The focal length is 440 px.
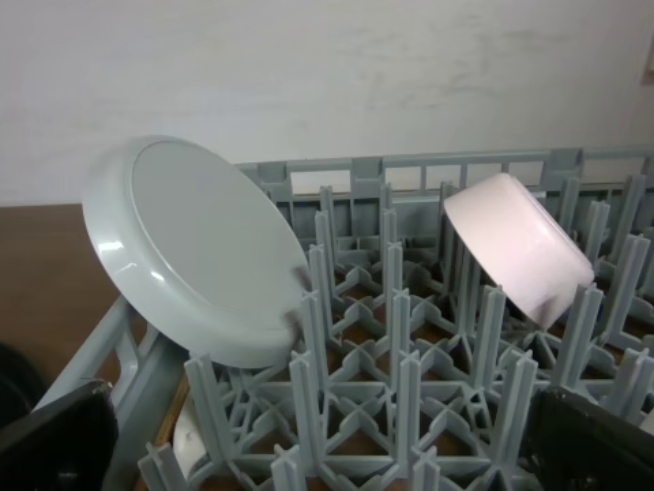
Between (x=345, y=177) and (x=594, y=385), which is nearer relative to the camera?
(x=594, y=385)

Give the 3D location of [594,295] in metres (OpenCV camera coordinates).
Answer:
(0.151, 0.028, 0.248)

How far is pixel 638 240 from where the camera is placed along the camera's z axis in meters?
0.288

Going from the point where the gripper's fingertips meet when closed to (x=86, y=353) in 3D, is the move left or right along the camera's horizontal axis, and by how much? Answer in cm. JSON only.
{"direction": "left", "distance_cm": 11.9}

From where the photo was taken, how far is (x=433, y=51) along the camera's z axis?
0.529 m

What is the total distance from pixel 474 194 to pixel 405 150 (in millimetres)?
286

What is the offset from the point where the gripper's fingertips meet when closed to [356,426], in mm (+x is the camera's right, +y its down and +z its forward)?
(19, 76, 176)

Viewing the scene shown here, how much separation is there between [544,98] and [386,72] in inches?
7.84

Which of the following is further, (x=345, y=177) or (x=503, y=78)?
(x=503, y=78)

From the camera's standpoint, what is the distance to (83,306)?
1.413 ft

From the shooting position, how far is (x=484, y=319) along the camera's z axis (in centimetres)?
25.8

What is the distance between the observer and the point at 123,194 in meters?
0.243

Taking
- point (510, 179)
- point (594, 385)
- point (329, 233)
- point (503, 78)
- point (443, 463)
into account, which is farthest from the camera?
point (503, 78)

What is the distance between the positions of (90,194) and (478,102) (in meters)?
0.473

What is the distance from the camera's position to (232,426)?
27.5 cm

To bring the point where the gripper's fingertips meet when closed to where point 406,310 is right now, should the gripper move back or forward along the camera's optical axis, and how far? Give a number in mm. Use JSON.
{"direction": "forward", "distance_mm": 160}

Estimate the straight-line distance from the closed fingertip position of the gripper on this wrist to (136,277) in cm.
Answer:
16.7

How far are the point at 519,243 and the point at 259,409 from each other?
0.663ft

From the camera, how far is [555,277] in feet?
0.939

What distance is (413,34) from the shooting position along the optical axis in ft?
1.711

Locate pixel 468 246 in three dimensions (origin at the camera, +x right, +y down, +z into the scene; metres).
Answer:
(0.092, 0.001, 0.290)

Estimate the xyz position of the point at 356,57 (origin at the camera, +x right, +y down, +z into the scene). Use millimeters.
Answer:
(36, -229, 538)

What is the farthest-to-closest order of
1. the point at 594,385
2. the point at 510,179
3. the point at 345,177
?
the point at 345,177 > the point at 510,179 > the point at 594,385

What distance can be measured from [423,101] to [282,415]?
428mm

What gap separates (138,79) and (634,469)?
0.630m

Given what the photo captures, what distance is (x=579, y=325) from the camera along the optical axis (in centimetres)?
26.0

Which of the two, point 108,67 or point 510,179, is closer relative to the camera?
point 510,179
